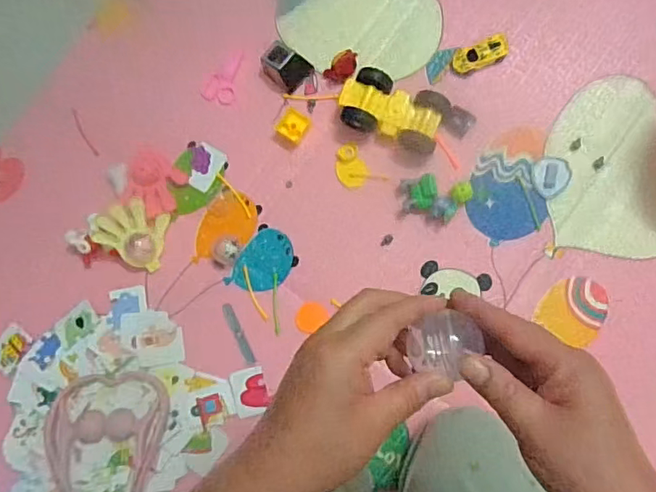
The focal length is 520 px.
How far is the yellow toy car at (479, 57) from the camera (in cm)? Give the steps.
Opposite edges: (450, 67), (508, 44)
Actual size ≈ 9.4 cm
Size in pixels = √((508 − 450)² + (67 − 44)²) = 62 px
Depth = focal length × actual size / size in pixels = 520 × 9.4 / 62 = 78.8 cm
